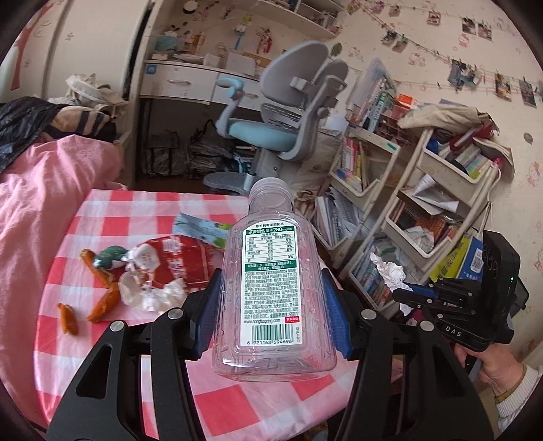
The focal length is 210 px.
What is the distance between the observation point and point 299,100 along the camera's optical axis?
720 millimetres

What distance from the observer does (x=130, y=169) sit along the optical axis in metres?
1.030

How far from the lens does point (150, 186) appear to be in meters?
1.226

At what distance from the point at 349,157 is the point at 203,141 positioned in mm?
1071

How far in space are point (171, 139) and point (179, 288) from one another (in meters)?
1.458

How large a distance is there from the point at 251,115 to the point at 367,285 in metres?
1.157

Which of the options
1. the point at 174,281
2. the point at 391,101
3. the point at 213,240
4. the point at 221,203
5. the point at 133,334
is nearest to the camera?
the point at 133,334

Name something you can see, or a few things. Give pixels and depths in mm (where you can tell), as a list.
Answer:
- red-checked table (129,210): 361 mm
- clear empty plastic bottle (272,288)

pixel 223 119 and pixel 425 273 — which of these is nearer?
pixel 425 273

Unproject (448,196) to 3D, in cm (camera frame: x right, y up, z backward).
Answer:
(70.1, 9.6, -59.4)

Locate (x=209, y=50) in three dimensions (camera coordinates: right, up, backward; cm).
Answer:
(-46.4, 129.9, -114.7)

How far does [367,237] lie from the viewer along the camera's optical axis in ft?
2.816

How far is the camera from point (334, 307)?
0.289 feet

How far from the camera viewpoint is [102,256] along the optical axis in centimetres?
21.8

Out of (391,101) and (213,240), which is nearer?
(213,240)

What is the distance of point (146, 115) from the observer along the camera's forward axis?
1194 millimetres

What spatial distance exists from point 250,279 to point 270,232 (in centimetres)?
3.1

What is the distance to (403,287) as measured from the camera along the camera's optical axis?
8.15 inches
